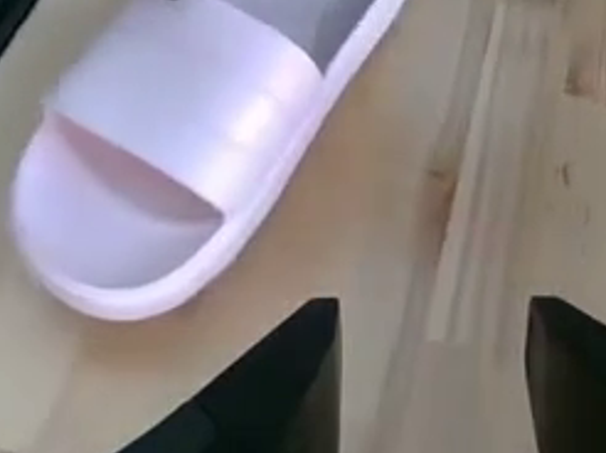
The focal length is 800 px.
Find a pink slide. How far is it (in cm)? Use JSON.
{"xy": [193, 102], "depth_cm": 29.2}
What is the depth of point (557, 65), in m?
0.43
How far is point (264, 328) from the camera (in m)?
0.33
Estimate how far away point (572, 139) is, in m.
0.41
